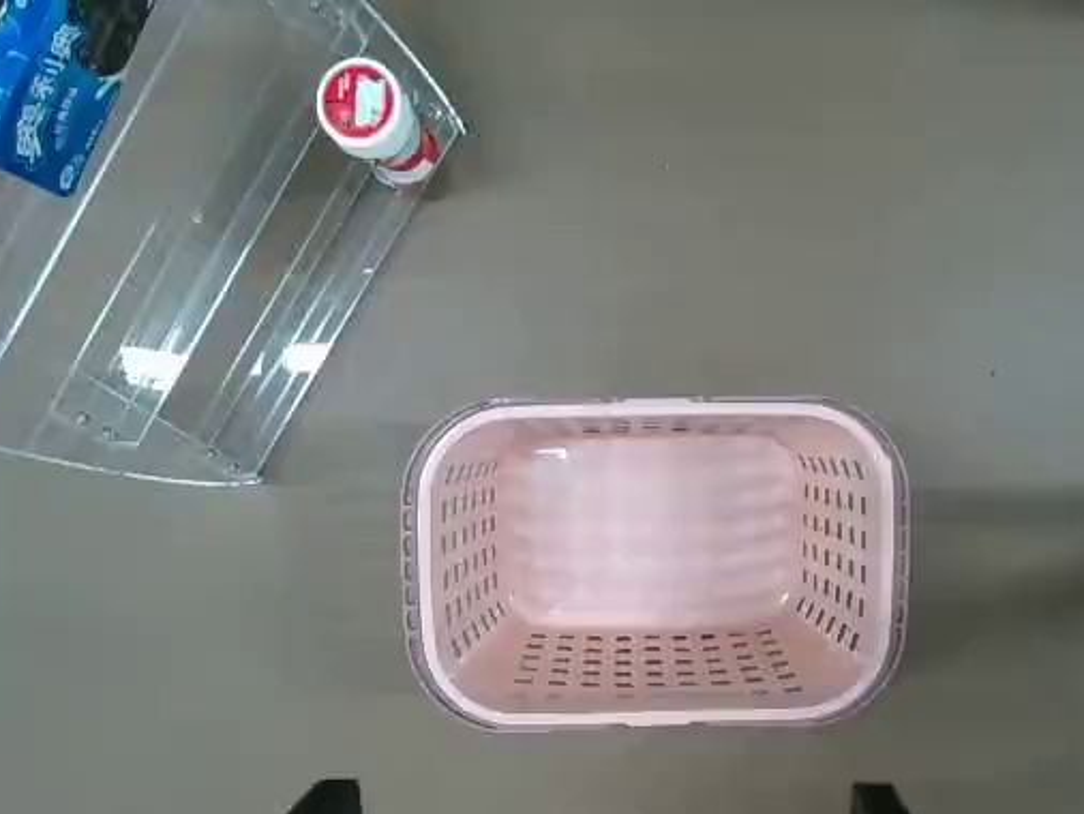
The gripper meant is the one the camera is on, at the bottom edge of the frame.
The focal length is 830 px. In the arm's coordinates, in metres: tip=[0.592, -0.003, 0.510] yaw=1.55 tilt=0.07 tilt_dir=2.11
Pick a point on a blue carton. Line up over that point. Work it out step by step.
Blue carton: at (43, 58)
Going straight down, the gripper lands at: (619, 531)
Offset right in the image ≈ -0.262 m
Offset up in the image ≈ 0.246 m
Image right, in the arm's axes = (cos(yaw), sin(yaw)) = (cos(1.55), sin(1.55)) = (0.021, 1.000)
Image up, in the arm's axes = (-sin(yaw), cos(yaw)) = (-1.000, 0.021)
Move = offset right * image right + offset up * image up = -0.262 * (0.021, 1.000) + 0.246 * (-1.000, 0.021) = (-0.252, -0.257) m
New position = tip + move = (0.592, -0.003) + (-0.252, -0.257) = (0.340, -0.260) m
Distance to move = sqrt((-0.252)^2 + (-0.257)^2) = 0.360 m
Lined up already (within 0.02 m)? 0.360 >= 0.02, so no
